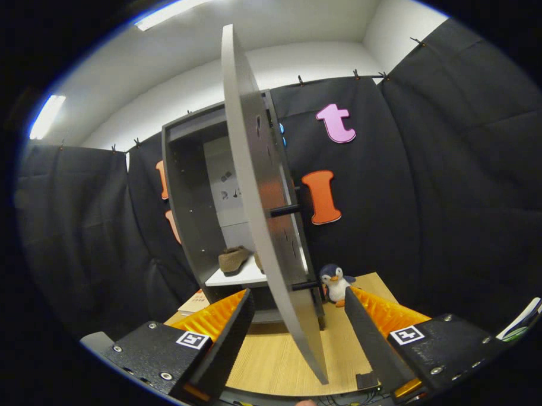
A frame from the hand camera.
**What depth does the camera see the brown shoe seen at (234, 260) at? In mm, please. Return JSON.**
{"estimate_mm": 603}

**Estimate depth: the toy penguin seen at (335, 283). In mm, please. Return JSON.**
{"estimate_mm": 680}

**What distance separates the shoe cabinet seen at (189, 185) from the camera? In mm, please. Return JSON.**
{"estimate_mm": 670}

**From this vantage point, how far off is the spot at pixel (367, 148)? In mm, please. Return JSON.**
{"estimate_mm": 945}

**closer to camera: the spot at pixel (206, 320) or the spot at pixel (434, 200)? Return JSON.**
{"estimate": "spot at pixel (206, 320)"}

